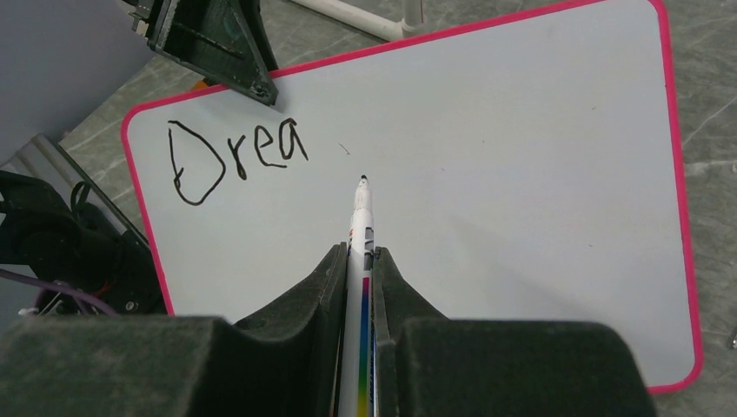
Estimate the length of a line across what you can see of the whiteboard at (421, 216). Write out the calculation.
Actual size ≈ 40.0 cm
Edges: (152, 244), (684, 189)
Size in the image = √((684 - 152)² + (244 - 189)²) = 535 px
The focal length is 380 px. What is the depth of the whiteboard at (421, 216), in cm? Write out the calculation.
Depth = focal length · actual size / size in the image = 380 · 40.0 / 535 = 28.4 cm
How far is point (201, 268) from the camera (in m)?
0.307
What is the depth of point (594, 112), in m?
0.252
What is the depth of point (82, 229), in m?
0.402
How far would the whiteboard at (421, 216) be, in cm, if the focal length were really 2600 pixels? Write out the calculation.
Depth = focal length · actual size / size in the image = 2600 · 40.0 / 535 = 194.4 cm
